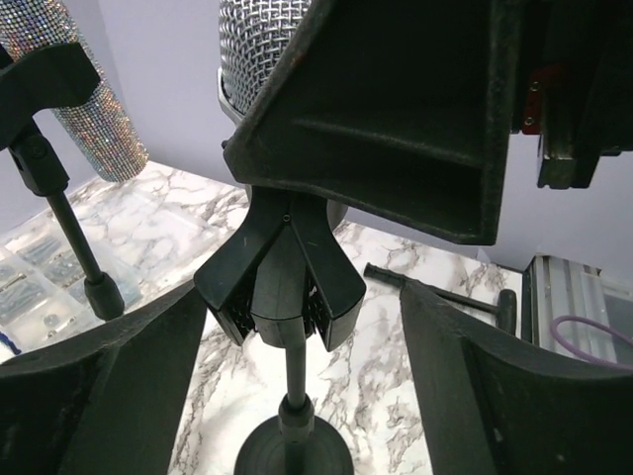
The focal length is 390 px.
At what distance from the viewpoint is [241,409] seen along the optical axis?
39.8 centimetres

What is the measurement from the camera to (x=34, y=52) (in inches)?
8.24

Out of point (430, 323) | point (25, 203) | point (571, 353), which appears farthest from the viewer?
point (25, 203)

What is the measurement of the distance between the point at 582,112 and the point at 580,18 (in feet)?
0.05

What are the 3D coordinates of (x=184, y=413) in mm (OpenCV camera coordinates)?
(-137, 173, 391)

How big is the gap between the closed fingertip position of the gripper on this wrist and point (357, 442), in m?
0.30

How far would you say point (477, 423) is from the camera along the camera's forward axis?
0.08 meters

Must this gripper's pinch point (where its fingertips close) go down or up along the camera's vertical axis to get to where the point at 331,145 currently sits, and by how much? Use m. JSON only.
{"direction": "up", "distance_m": 0.043}

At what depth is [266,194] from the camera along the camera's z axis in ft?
0.44

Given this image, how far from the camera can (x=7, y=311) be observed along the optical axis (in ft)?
1.48

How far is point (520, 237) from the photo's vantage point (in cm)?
58.7

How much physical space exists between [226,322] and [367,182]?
0.207ft

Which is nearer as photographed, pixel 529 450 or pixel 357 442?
pixel 529 450

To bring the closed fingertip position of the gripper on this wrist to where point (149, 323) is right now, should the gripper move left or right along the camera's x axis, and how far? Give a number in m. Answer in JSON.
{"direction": "left", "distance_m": 0.038}

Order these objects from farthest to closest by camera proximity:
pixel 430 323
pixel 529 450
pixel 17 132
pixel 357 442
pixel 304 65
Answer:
1. pixel 357 442
2. pixel 17 132
3. pixel 430 323
4. pixel 304 65
5. pixel 529 450

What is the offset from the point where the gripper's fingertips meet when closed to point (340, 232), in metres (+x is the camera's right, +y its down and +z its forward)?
(0.040, -0.035, 0.461)

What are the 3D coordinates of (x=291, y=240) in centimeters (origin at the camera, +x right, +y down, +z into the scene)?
(-0.9, 0.0, 12.7)

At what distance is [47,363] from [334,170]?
7.6cm

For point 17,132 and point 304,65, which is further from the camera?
point 17,132

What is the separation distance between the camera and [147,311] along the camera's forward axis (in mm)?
109

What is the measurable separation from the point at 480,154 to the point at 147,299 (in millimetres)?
496

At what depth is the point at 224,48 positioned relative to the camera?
0.352ft

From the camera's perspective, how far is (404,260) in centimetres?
57.2

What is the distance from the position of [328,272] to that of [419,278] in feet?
1.49

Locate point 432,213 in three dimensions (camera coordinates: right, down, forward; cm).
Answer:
(2.6, -0.7, 9.0)

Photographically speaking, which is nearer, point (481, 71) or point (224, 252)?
point (481, 71)
